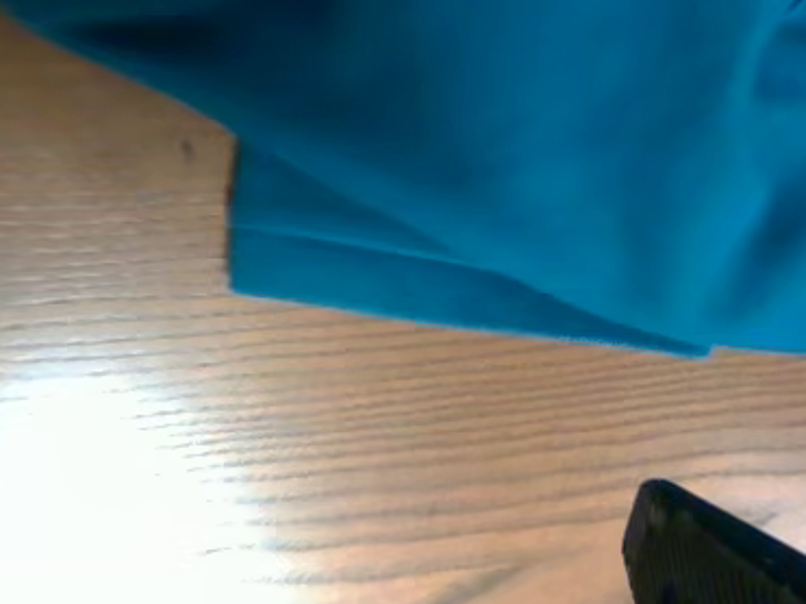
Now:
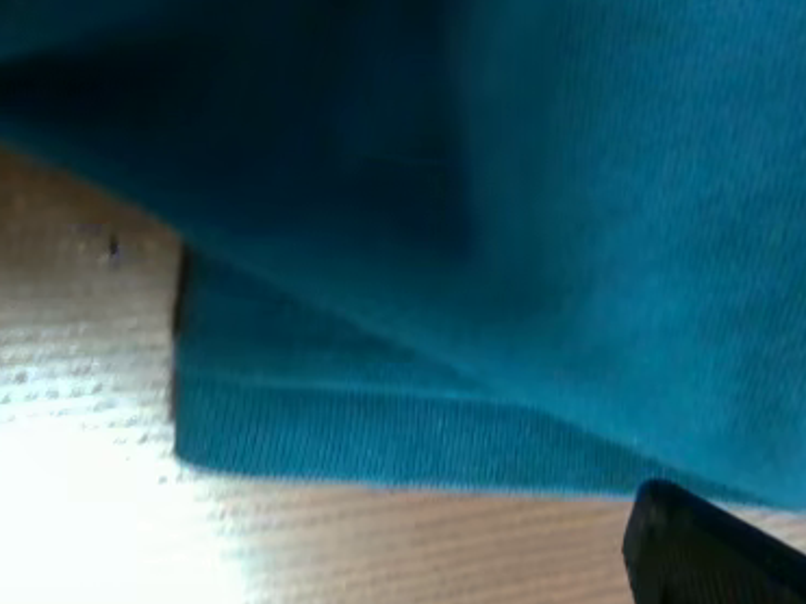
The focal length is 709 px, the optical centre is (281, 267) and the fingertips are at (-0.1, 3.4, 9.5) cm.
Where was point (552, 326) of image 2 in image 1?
[480, 196]
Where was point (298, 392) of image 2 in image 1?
[317, 242]
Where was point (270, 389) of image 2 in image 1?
[293, 242]
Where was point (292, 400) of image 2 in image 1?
[312, 248]
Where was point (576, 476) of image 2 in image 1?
[519, 321]
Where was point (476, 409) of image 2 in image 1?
[442, 265]
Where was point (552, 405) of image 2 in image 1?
[493, 260]
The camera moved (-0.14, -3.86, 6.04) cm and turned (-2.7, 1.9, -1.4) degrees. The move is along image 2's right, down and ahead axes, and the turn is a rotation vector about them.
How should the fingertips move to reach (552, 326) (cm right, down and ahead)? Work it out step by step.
In image 1: (480, 196)
Lens distortion: small
With the camera's turn undone = (480, 196) rotated by (2.7, -1.9, 1.4) degrees = (458, 167)
Shift in y = 167 - 326 = -159 px
Pixels from centre = 167 - 267 = -100 px
Depth = (focal length * move down - pixels from centre * move ahead) / shift = (709 * (-3.86) - (-100) * 6.04) / (-159) = (-2736.74 - (-604)) / (-159) = -2132.74 / (-159) = 13.4 cm
Right of the camera = (x - centre x) * depth / focal length = (552 - 281) * 13.4 / 709 = 5.1 cm
Down from the camera = (y - centre y) * depth / focal length = (326 - 267) * 13.4 / 709 = 1.1 cm
Offset = (right, down, depth) - fingertips = (5.1, 1.1, 13.4) - (-0.1, 3.4, 9.5) = (5.2, -2.3, 3.9) cm
If I closed now, would that point be between the fingertips? no
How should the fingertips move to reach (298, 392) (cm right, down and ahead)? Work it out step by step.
In image 1: (317, 242)
Lens distortion: small
With the camera's turn undone = (317, 242) rotated by (2.7, -1.9, 1.4) degrees = (295, 209)
Shift in y = 209 - 392 = -183 px
Pixels from centre = 209 - 267 = -58 px
Depth = (focal length * move down - pixels from centre * move ahead) / shift = (709 * (-3.86) - (-58) * 6.04) / (-183) = (-2736.74 - (-350.32)) / (-183) = -2386.42 / (-183) = 13.0 cm
Right of the camera = (x - centre x) * depth / focal length = (298 - 281) * 13.0 / 709 = 0.3 cm
Down from the camera = (y - centre y) * depth / focal length = (392 - 267) * 13.0 / 709 = 2.3 cm
Offset = (right, down, depth) - fingertips = (0.3, 2.3, 13.0) - (-0.1, 3.4, 9.5) = (0.4, -1.1, 3.5) cm
If I closed now, would that point be between the fingertips? no
